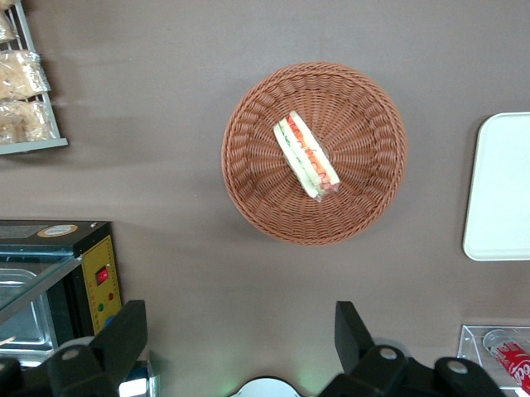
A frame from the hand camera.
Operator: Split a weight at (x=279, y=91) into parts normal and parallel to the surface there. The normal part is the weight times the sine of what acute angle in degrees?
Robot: 28 degrees.
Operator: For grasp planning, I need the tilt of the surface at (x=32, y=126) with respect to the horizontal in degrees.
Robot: 12 degrees.
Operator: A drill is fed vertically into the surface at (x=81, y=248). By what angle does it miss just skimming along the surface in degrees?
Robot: 2 degrees.
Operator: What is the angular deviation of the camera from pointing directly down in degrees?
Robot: 16 degrees.
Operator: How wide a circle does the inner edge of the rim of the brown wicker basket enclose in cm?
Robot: 27 centimetres.
